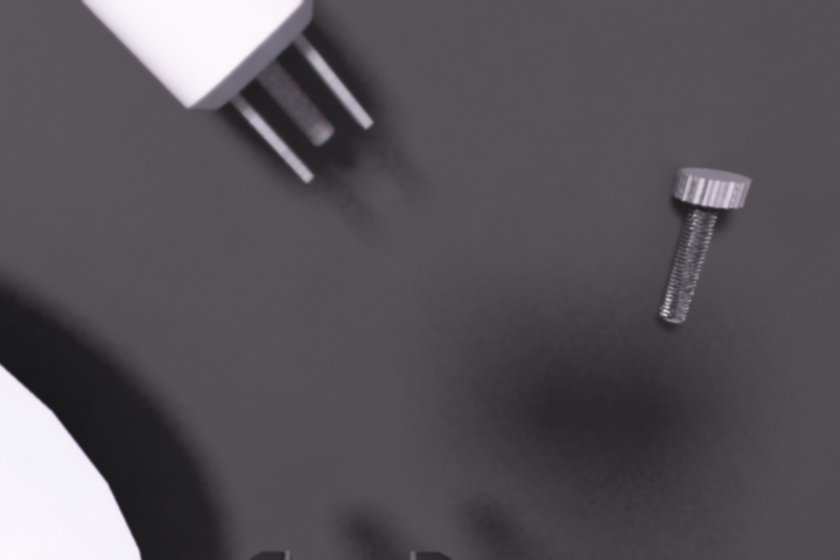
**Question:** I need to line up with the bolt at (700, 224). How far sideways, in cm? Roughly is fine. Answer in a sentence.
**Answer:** Measured sideways from the fingers, the position of the bolt at (700, 224) is 8 centimetres right.

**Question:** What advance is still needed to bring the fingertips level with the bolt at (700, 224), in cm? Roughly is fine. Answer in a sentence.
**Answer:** Along the tool axis, the bolt at (700, 224) sits beyond the tool tip by 5 centimetres.

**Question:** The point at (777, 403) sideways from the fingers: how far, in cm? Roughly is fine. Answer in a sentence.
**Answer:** For the fingers to line up with the point at (777, 403), the hand should shift 13 centimetres right.

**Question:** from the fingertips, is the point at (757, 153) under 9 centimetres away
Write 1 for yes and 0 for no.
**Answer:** 0

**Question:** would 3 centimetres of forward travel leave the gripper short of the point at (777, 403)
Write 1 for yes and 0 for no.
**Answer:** 1

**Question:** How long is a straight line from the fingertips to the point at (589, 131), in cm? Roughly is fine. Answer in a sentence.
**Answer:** The gap between the jaw tips and the point at (589, 131) is about 10 centimetres.

